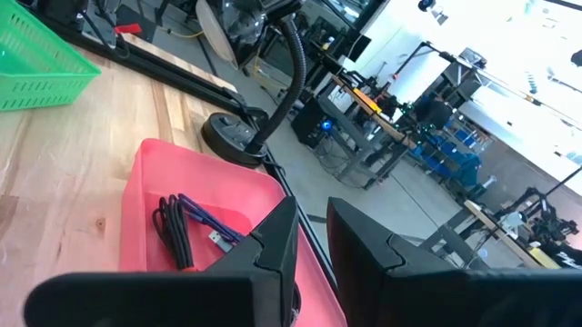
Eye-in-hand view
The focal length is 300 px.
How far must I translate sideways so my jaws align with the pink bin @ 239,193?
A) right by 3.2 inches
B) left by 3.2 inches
B
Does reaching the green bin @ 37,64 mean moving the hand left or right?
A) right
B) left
B
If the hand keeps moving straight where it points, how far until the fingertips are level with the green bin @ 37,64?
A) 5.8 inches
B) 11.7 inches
B
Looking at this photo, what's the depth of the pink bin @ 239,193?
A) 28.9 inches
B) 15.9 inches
B
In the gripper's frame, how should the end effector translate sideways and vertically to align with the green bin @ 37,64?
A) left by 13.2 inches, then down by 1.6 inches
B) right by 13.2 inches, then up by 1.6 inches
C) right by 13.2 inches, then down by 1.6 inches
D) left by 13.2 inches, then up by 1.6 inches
D
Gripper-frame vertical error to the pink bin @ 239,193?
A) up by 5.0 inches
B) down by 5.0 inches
B
